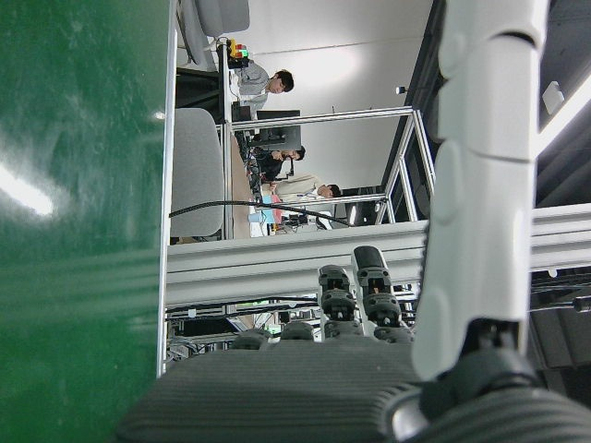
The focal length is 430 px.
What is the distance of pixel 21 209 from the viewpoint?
0.139 meters

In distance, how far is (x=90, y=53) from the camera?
0.210 metres

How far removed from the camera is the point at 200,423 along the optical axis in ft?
0.239

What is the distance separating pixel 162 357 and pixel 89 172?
5.84 inches

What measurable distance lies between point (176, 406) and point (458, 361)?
0.161 ft

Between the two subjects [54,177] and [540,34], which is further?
[54,177]

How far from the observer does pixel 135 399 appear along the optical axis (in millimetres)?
235

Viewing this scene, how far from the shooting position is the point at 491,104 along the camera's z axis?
7.1cm

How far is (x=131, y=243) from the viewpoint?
0.247 metres

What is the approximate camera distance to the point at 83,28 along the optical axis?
20.4cm

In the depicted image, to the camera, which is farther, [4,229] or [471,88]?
[4,229]

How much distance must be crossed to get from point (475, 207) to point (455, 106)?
1.9cm

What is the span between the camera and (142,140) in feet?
0.928

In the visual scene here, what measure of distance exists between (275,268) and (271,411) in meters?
0.368

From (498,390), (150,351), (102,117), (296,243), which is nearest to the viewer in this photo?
(498,390)

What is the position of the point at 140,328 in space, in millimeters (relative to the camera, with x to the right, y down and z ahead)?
(-92, 61, 252)

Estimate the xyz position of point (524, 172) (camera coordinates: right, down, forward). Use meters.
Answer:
(0.037, -0.008, 0.069)

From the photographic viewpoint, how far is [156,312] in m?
0.284

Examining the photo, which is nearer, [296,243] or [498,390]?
[498,390]

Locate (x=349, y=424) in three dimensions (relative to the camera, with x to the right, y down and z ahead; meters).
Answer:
(0.009, 0.034, 0.073)

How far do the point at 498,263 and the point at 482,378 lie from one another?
18mm

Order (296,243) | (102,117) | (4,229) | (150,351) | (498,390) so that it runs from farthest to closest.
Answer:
(296,243) → (150,351) → (102,117) → (4,229) → (498,390)

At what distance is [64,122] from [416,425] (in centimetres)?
17.3
